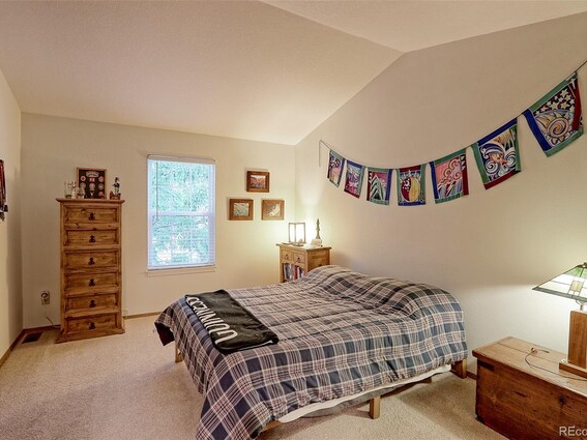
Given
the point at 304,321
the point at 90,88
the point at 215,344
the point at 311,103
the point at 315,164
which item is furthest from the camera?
the point at 315,164

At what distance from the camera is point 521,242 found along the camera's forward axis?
2.20 metres

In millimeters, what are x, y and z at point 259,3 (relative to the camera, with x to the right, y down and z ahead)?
(-232, -1473, 2162)

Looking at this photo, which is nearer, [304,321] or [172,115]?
[304,321]

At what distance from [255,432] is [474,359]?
1901 mm

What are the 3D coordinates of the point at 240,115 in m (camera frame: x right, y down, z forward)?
(-0.62, -1.23, 3.74)

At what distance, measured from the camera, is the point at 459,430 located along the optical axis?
1.86 metres

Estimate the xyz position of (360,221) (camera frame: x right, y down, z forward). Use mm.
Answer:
(754, 12, 3553)

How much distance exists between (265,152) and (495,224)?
313 centimetres

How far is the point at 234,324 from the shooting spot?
6.66 feet

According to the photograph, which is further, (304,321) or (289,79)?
(289,79)

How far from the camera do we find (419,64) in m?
2.83

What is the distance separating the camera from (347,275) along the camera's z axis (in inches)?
118

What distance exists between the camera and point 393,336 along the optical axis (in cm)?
205

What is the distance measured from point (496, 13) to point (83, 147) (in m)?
4.00

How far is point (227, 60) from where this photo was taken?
107 inches

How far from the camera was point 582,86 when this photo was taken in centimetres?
190

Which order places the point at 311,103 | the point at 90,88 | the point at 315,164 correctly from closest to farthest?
the point at 90,88, the point at 311,103, the point at 315,164

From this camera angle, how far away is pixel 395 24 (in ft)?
7.48

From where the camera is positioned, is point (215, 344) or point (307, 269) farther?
point (307, 269)

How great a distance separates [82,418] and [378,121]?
3396mm

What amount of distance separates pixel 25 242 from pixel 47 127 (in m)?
1.24

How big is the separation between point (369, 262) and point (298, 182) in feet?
5.97
